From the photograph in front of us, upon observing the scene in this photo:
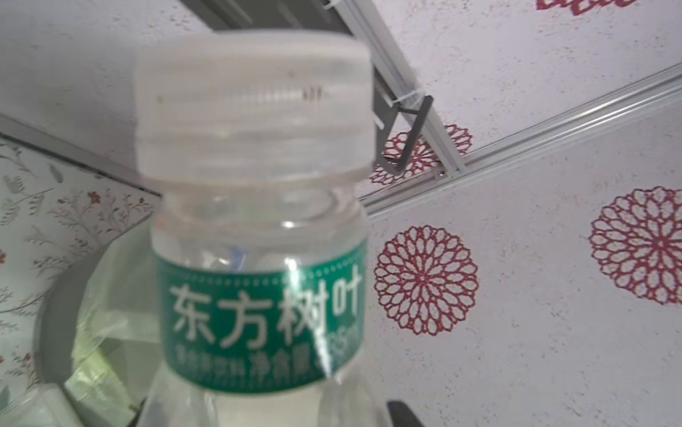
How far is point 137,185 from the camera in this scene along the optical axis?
0.575 m

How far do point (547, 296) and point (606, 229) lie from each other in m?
0.137

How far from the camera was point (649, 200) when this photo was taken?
69.3 cm

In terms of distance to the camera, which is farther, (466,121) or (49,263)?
(466,121)

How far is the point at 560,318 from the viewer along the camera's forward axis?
2.324ft

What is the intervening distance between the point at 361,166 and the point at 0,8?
458 millimetres

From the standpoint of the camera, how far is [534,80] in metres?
0.634

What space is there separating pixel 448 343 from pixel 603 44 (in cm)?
51.4

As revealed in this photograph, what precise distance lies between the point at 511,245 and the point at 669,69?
1.115ft

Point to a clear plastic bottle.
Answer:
[260, 316]

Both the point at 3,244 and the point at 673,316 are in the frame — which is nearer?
the point at 3,244

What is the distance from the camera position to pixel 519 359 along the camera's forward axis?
0.720m

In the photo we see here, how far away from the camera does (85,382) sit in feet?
0.931

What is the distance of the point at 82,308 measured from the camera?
28.3 centimetres

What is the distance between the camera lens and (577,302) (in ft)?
2.305

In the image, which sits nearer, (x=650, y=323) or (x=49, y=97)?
(x=49, y=97)

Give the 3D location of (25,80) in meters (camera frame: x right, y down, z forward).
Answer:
(-0.385, -0.152, 0.407)

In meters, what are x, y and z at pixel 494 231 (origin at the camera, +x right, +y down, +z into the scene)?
(0.280, 0.031, 0.787)
